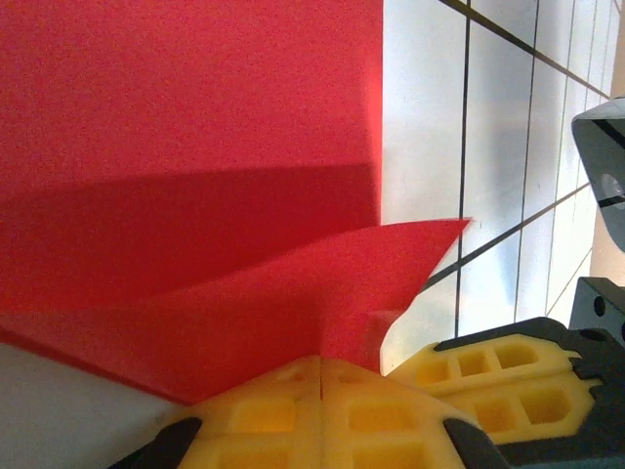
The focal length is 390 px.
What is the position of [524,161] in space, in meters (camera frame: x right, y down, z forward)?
(0.128, -0.045, 0.229)

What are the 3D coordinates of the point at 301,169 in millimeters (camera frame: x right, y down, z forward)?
(-2, -15, 88)

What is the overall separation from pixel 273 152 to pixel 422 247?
0.08 m

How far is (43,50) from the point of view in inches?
1.96

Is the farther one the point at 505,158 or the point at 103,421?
the point at 505,158

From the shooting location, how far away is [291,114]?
83mm

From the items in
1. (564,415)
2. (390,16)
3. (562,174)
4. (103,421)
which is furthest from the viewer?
(562,174)

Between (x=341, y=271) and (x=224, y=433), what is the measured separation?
49 millimetres

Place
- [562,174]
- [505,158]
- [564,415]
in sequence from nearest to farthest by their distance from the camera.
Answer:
[564,415] → [505,158] → [562,174]

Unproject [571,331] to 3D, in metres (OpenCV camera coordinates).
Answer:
(0.075, 0.027, 0.110)

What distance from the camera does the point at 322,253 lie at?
95mm

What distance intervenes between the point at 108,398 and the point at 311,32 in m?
0.08

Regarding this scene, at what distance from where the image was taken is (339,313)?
10.0 centimetres

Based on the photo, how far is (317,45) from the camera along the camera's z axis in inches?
3.41

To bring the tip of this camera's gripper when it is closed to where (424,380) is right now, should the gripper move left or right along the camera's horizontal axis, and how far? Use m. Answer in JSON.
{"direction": "right", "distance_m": 0.033}

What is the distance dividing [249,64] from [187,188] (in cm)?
2.7

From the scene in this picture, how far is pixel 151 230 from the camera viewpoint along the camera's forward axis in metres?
0.06

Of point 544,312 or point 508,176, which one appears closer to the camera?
point 508,176

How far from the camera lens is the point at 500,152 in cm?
19.3

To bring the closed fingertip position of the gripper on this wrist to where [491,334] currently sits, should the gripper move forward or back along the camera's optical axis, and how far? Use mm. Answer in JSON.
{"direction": "forward", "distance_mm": 27}

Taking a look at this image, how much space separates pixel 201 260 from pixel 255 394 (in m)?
0.03

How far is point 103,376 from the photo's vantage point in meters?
0.06

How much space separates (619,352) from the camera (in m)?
0.10

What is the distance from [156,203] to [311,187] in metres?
0.04

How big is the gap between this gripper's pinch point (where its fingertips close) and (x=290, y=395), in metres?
0.02

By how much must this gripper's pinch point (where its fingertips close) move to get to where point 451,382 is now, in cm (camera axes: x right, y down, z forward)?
(3.7, 0.6, 1.2)

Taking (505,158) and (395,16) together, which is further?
(505,158)
